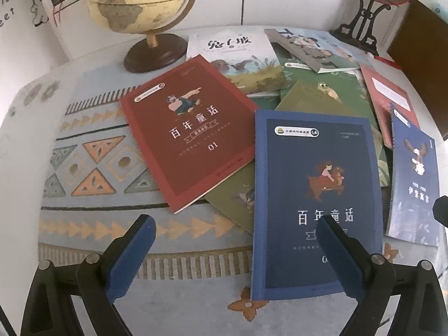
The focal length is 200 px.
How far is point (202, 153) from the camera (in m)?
0.247
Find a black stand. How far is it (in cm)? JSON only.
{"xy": [344, 32], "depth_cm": 41.6}
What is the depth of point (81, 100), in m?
0.304
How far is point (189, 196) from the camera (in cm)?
22.6
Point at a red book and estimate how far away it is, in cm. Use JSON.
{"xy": [192, 122], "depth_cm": 26.8}
